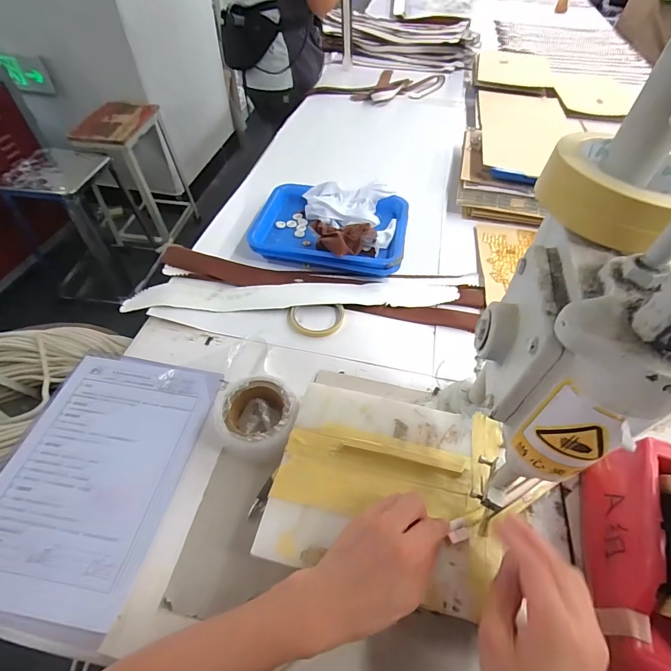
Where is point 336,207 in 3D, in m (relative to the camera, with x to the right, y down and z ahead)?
(0.001, -0.246, 0.721)

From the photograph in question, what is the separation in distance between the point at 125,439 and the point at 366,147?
33.34 inches

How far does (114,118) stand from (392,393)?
58.35 inches

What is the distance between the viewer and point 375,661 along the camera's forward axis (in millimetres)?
350

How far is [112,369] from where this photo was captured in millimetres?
543

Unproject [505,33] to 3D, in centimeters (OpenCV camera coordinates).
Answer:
(73.2, -130.1, 162.0)

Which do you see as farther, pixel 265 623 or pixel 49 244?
pixel 49 244

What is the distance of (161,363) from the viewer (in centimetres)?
55.6

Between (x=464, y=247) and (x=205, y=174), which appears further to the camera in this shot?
(x=205, y=174)

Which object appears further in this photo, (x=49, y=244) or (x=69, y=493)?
(x=49, y=244)

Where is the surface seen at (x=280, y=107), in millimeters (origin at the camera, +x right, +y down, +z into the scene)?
(-176, -725, 1194)

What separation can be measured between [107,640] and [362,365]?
1.360 feet

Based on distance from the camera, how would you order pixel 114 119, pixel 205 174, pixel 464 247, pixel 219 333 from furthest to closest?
pixel 205 174 > pixel 114 119 > pixel 464 247 > pixel 219 333

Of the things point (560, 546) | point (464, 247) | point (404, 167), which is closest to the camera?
point (560, 546)

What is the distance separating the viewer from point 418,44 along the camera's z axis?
137.3 cm

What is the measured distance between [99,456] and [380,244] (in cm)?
53.4

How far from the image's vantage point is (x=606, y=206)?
0.745 ft

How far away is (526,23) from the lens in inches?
67.09

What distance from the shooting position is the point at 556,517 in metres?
0.38

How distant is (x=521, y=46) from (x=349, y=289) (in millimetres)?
1585

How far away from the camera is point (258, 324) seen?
598 mm

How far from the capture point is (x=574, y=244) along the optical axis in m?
0.24

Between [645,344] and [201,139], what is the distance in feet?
6.52
